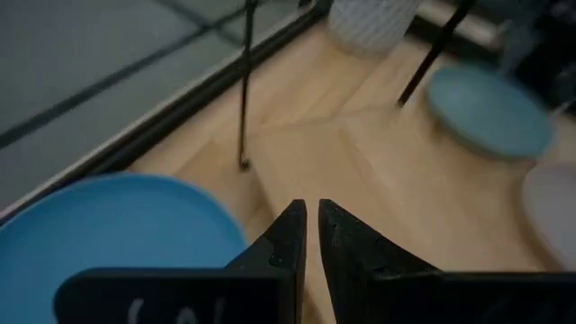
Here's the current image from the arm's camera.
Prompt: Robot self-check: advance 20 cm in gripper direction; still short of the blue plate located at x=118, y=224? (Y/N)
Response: N

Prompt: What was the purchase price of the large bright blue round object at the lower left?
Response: The purchase price of that object cannot be determined from the photo.

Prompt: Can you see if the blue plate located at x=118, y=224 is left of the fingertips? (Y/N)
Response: Y

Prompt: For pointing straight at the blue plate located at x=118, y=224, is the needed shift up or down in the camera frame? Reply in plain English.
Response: Seen from the hand camera, aiming at the blue plate located at x=118, y=224 calls for a shift down.

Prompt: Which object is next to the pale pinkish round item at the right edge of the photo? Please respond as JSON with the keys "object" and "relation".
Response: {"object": "teal plate", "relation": "next to"}

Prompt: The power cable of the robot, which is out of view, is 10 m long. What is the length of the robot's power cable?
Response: The robot's power cable is stated to be 10 m long.

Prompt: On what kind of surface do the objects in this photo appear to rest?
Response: The objects appear to rest on a light wooden surface.

